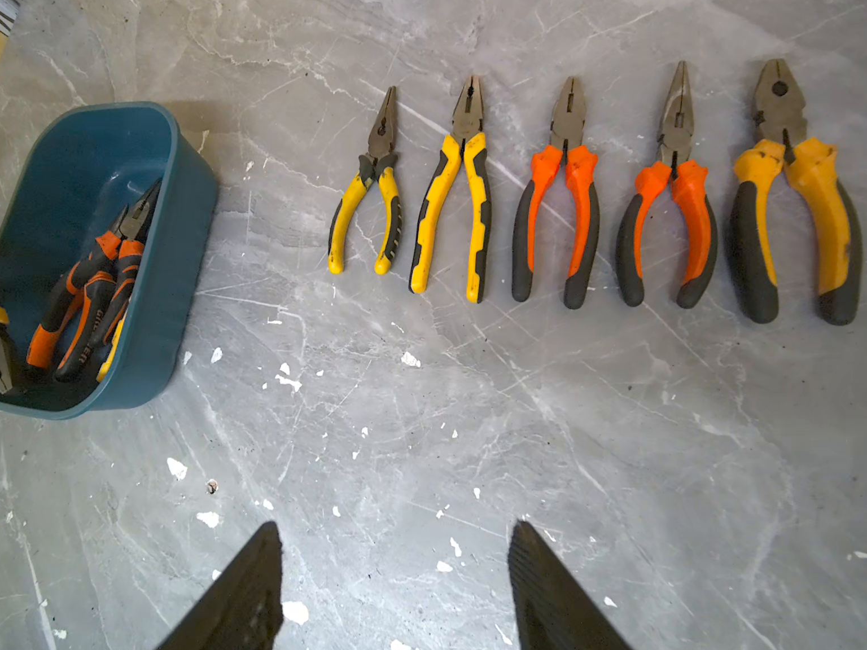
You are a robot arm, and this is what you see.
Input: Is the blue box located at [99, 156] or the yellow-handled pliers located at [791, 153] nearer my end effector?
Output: Should be the yellow-handled pliers.
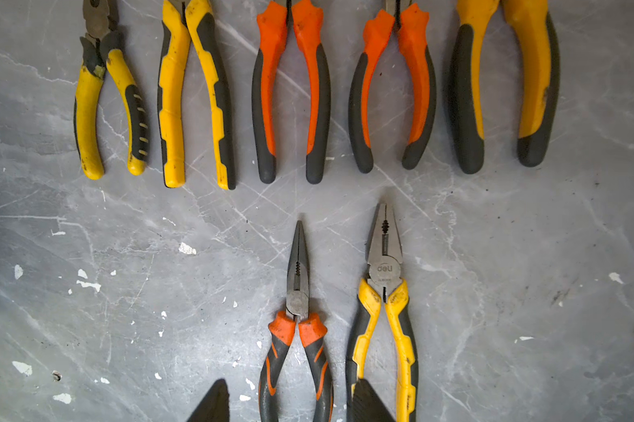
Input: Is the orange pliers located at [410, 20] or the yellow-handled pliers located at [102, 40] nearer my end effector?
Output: Should be the orange pliers.
